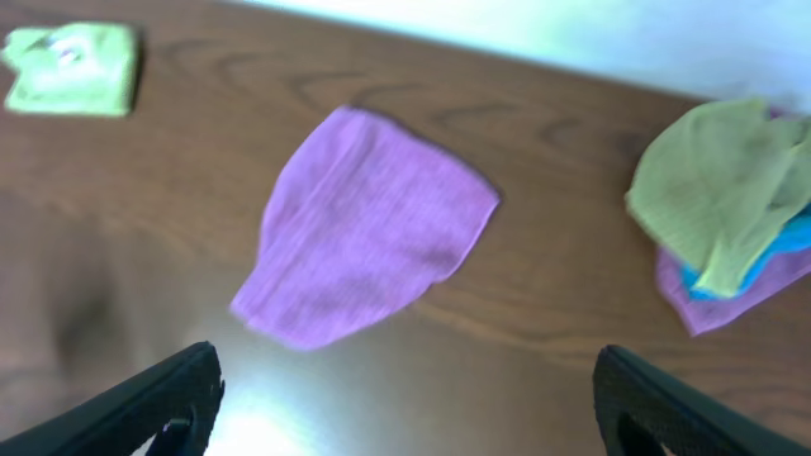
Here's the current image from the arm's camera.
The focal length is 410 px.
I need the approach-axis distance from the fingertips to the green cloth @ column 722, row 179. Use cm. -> 30.5 cm
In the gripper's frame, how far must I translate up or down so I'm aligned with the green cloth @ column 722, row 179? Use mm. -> Down 50 mm
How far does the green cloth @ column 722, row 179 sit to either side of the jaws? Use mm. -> Right 306 mm
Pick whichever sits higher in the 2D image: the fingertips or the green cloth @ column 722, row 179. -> The green cloth @ column 722, row 179
